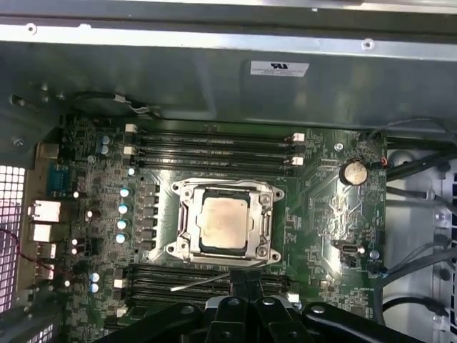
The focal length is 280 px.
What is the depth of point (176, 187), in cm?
26.0
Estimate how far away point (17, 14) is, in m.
0.117
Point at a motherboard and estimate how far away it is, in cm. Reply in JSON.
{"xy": [183, 203], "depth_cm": 25.5}
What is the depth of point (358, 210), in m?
0.254
